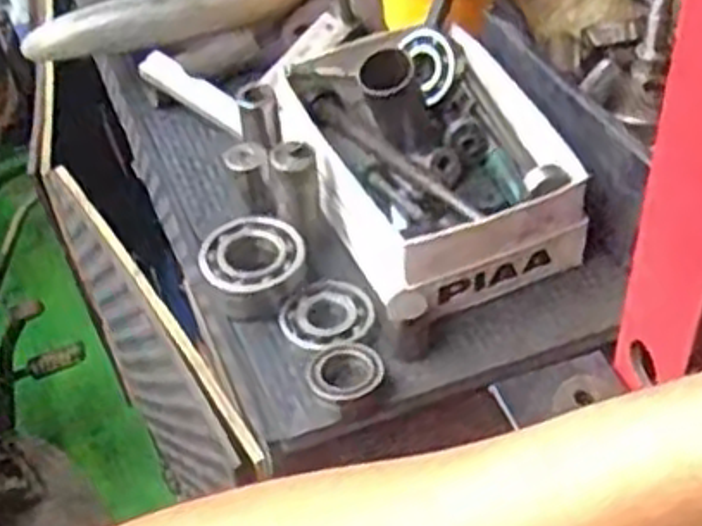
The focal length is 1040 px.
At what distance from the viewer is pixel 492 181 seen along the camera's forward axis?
0.728 m

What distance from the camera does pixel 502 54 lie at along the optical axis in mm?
743

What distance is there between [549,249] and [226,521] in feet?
1.353

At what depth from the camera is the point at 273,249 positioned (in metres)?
0.687

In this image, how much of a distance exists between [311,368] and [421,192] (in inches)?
5.95

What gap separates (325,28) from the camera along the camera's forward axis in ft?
2.864

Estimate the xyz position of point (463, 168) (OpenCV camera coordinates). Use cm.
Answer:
(7.6, -6.4, 72.2)

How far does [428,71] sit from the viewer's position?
767 millimetres

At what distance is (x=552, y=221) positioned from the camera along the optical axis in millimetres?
654

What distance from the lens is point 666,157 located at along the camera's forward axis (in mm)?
374

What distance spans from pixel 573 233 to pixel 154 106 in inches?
14.25

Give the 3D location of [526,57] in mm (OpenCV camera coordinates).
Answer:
(122, -142, 737)

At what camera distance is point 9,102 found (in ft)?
7.425

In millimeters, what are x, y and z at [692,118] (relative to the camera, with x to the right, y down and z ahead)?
(114, -48, 355)

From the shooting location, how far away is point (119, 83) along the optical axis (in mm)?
873
